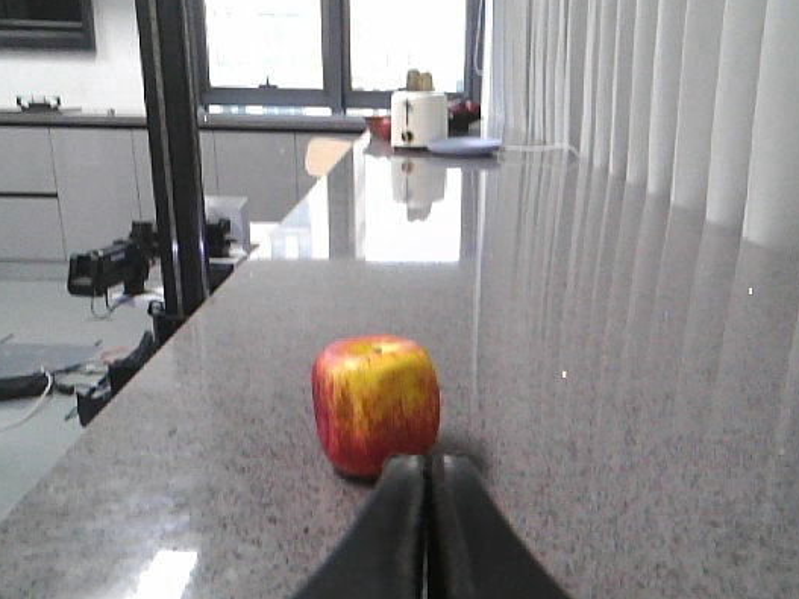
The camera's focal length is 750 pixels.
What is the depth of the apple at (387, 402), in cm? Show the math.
True size ≈ 6.5 cm
Edges: (316, 415), (440, 394)
Apparent size = sqrt((440 - 316)^2 + (415 - 394)^2) = 126 px
Depth = focal length * true size / apparent size = 750 * 6.5 / 126 = 38.7 cm
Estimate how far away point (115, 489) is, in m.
0.366
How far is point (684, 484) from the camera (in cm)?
37.3
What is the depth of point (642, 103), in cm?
140.1
